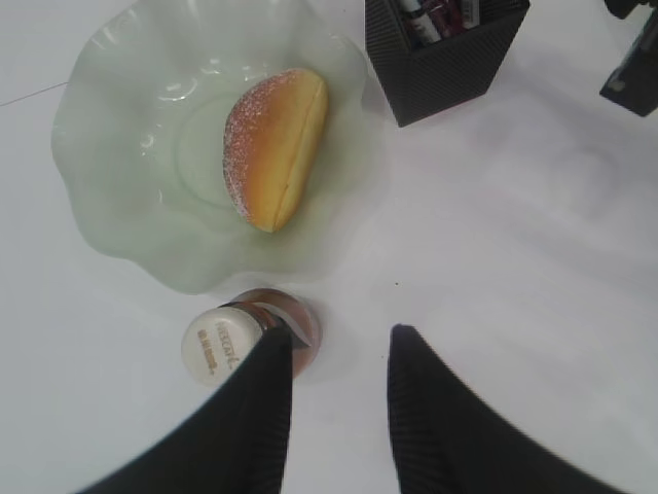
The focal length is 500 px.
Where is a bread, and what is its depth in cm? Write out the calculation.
Pixel: (275, 124)
Edges: (248, 221), (289, 70)
Apparent size = sqrt((289 - 248)^2 + (221 - 70)^2) = 156 px
True size ≈ 10.7 cm
Distance from the camera = focal length * true size / apparent size = 500 * 10.7 / 156 = 34.3 cm
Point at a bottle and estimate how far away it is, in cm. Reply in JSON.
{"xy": [220, 339], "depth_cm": 20.2}
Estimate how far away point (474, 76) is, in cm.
34.0
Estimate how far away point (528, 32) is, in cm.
38.8
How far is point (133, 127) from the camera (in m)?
0.38
